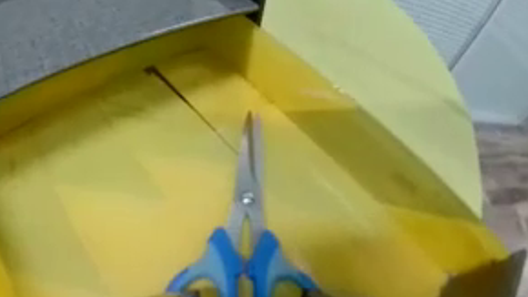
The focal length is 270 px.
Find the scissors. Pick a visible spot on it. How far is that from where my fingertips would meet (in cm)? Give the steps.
Where the fingertips would meet: at (261, 282), depth ≈ 11.0 cm
Scissors: at (221, 265), depth ≈ 12.0 cm
Ahead = object depth - fingertip depth = 12.0 - 11.0 = 1.0 cm
Right of the fingertips ≈ -1.8 cm
Down from the fingertips ≈ -0.4 cm
Straight-line distance = √(ahead² + right² + down²) = √(1.0² + (-1.8)² + (-0.4)²) = 2.1 cm
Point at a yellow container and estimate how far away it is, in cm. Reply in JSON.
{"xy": [75, 194], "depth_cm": 13.4}
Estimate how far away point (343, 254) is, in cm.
13.7
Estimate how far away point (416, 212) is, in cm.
13.9
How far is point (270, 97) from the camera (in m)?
0.187
